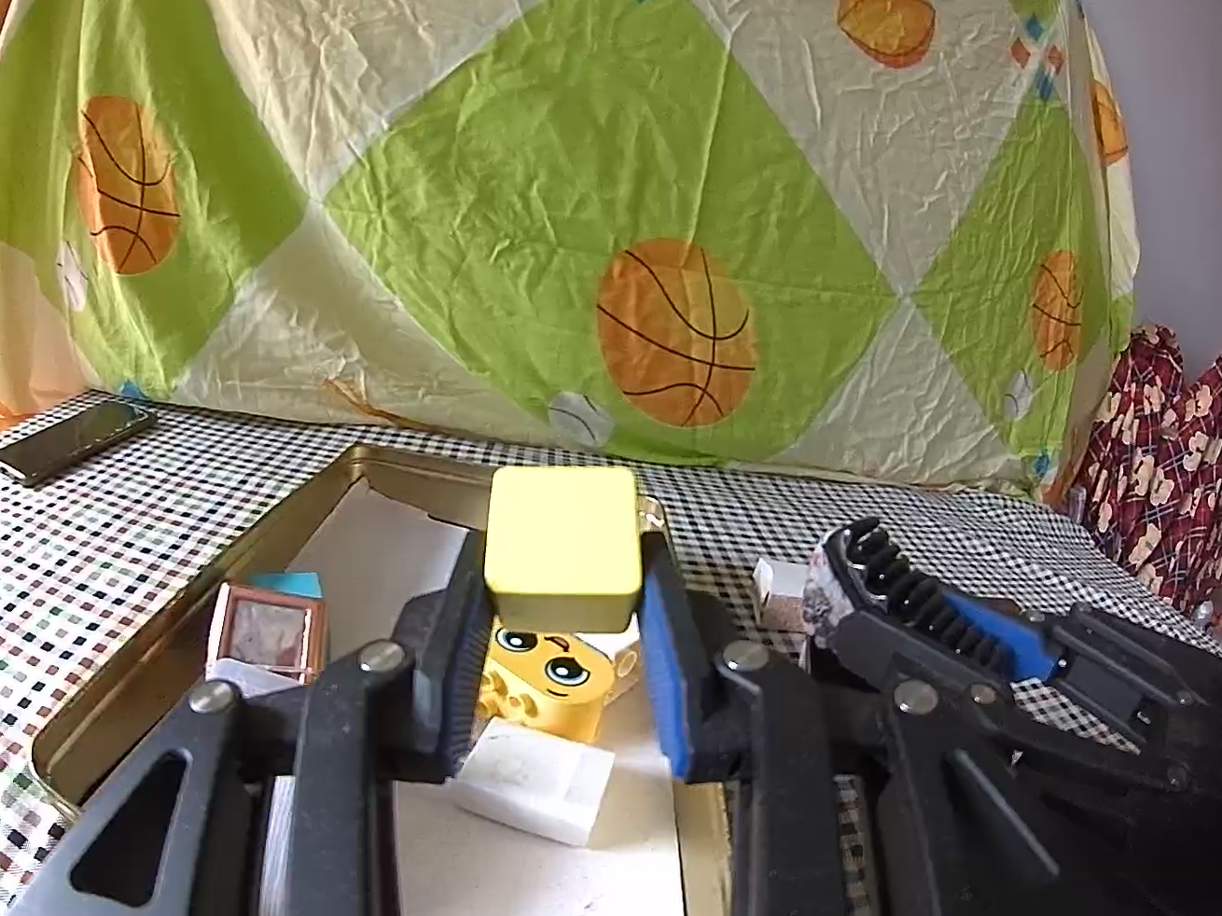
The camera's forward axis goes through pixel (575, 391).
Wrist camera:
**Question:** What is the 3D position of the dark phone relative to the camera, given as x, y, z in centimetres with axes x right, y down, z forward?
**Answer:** -38.8, 2.6, 32.9

